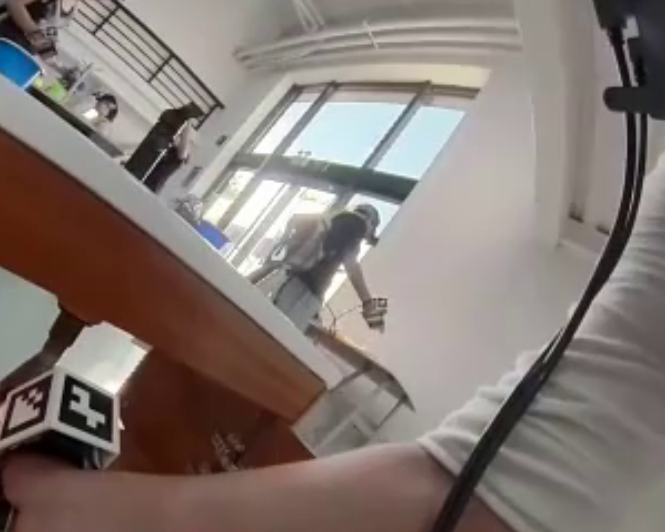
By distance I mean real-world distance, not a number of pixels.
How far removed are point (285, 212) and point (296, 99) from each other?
101.54 inches

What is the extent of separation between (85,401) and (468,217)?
126.26 inches

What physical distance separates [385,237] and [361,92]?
3037 millimetres

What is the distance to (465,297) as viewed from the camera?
8.813 feet

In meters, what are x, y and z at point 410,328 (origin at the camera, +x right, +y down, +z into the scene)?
(0.594, 0.444, 2.682)

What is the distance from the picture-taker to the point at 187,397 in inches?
20.44

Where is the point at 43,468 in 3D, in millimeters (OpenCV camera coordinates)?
(-185, 130, 137)

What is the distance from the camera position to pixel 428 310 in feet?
8.932

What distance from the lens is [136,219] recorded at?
0.694 ft

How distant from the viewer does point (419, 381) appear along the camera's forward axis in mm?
2428

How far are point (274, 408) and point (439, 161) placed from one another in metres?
3.532

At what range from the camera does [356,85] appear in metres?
5.384

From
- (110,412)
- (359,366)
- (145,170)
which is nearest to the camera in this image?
(110,412)

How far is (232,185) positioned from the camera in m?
5.178

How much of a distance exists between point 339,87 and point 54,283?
6.086 metres

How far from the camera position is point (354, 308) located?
2.945 meters

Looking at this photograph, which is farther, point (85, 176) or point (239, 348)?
point (239, 348)

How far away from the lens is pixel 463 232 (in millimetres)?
3007

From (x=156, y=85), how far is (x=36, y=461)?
6629 mm

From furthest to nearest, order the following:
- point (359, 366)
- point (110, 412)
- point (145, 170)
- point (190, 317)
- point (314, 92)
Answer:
1. point (314, 92)
2. point (359, 366)
3. point (145, 170)
4. point (190, 317)
5. point (110, 412)

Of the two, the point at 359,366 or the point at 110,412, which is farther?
the point at 359,366

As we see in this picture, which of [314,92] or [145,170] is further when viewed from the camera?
[314,92]

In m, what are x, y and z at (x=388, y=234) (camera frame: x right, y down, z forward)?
(0.489, -0.276, 3.266)
